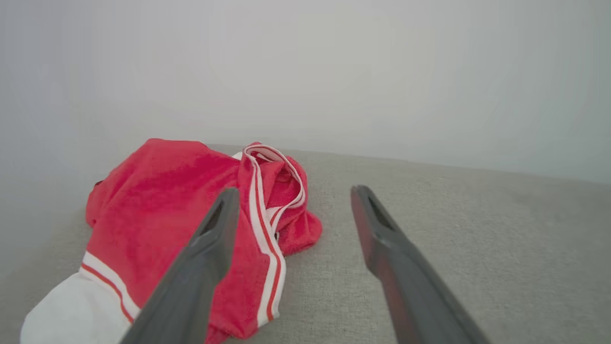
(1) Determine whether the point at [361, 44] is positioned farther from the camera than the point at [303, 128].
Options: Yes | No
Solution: No
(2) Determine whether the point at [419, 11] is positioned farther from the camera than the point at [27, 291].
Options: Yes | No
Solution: Yes
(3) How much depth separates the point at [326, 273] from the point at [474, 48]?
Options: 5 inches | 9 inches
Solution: 9 inches
